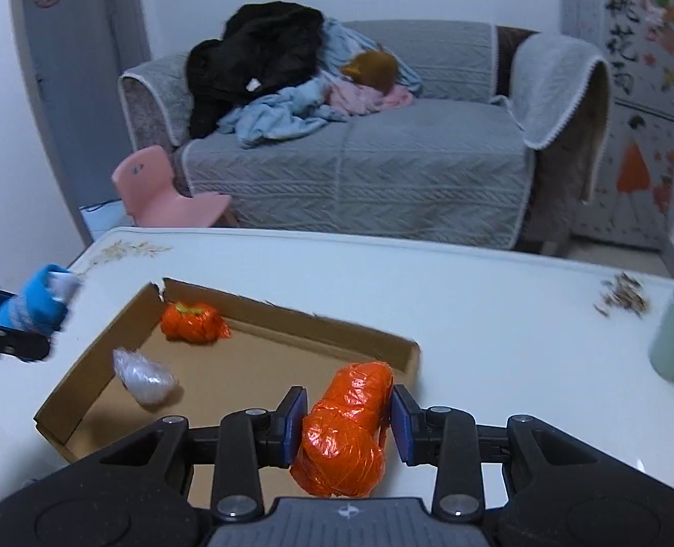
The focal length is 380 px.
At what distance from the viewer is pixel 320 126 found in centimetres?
117.6

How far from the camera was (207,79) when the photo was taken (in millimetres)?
1135

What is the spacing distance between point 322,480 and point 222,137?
1.343 meters

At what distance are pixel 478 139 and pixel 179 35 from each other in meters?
1.344

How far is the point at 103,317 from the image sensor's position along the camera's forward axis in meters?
0.507

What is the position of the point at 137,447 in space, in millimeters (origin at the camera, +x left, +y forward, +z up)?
(48, 73, -39)

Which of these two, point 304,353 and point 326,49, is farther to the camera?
point 326,49

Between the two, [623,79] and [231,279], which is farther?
[623,79]

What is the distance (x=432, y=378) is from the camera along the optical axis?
37.1 cm

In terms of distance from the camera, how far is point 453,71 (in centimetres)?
125.8

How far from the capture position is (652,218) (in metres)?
1.053

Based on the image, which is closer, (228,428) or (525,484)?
(525,484)

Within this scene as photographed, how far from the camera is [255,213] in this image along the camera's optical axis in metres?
1.273

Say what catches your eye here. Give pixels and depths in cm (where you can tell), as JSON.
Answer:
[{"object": "clear plastic wad", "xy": [144, 378]}, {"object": "grey sofa", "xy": [401, 177], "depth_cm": 108.3}]

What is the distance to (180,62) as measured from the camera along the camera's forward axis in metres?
1.163

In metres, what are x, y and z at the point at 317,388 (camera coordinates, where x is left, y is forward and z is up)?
(0.019, 0.343, -0.107)

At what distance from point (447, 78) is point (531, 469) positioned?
151.4 centimetres

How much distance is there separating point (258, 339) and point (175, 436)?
1.075 ft
